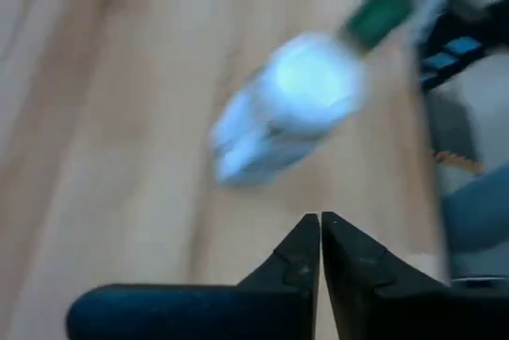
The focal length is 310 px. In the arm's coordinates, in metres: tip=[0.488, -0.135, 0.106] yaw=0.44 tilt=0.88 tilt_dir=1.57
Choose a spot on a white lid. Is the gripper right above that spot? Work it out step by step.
White lid: at (311, 85)
Spot straight below the gripper: (227, 263)
Gap right in the picture ≈ 0.008 m
Gap up in the picture ≈ 0.077 m
Picture right, in the arm's axes = (cos(yaw), sin(yaw)) = (cos(0.44), sin(0.44)) = (0.905, 0.426)
Picture up, in the arm's axes = (-sin(yaw), cos(yaw)) = (-0.426, 0.905)
Move = gap right × picture right + gap up × picture up = 0.008 × (0.905, 0.426) + 0.077 × (-0.426, 0.905) = (-0.026, 0.073) m
Goal = tip + move = (0.488, -0.135) + (-0.026, 0.073) = (0.462, -0.062) m
Length of the move = √((-0.026)² + 0.073²) = 0.077 m
Lined up (within 0.02 m)? 0.077 ≥ 0.02, so no
